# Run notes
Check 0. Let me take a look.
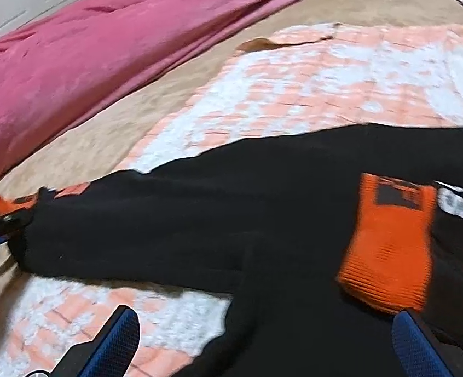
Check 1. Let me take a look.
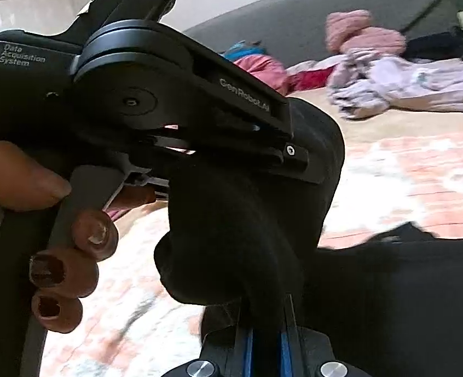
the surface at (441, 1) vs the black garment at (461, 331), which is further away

surface at (441, 1)

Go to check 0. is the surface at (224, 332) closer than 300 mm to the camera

yep

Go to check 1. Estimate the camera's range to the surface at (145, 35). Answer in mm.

73

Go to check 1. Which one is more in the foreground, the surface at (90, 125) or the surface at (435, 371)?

surface at (90, 125)

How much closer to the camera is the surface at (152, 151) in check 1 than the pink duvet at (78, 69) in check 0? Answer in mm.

410

